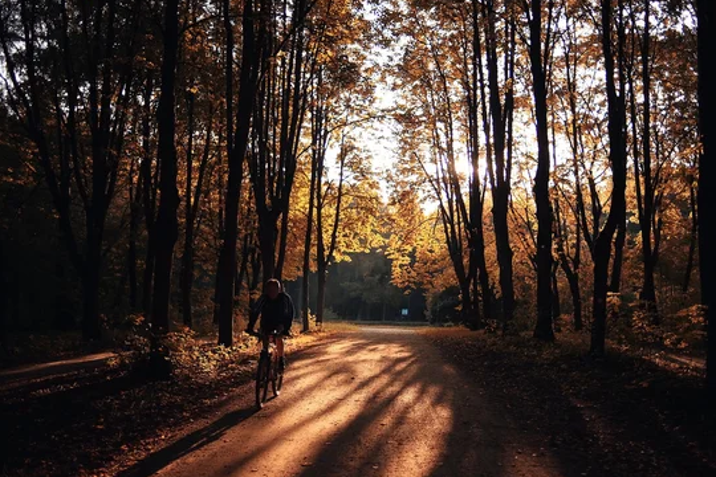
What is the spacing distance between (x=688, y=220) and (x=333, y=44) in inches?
882

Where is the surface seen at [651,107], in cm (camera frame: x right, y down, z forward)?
(1241, -552, 2507)

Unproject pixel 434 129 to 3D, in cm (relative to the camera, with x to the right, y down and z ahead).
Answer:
(390, -559, 3061)

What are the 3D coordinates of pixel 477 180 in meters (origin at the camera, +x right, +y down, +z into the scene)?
(5.71, -2.75, 28.46)

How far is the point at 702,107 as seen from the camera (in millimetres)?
8416

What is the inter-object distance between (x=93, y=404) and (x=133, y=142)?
11613 mm

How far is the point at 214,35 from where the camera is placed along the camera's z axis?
19.5 metres

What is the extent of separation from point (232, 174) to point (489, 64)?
1010 cm

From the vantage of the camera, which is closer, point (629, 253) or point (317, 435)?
point (317, 435)

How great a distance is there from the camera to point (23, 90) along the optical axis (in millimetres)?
20204

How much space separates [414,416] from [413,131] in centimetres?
2366

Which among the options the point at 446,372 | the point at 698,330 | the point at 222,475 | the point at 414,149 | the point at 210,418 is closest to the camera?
the point at 222,475

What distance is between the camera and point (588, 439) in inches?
303

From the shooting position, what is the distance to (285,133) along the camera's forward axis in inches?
934

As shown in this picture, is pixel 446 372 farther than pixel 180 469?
Yes

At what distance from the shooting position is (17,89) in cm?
1899

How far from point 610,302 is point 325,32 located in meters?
12.1

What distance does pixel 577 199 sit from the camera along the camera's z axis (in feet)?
89.7

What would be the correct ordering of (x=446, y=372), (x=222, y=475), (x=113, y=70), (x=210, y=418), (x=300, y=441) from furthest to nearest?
(x=113, y=70) > (x=446, y=372) > (x=210, y=418) > (x=300, y=441) > (x=222, y=475)

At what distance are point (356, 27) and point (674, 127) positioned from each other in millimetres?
13491

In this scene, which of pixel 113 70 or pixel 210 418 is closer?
pixel 210 418

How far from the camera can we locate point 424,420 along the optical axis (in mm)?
8745

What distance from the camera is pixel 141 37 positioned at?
19.7 meters
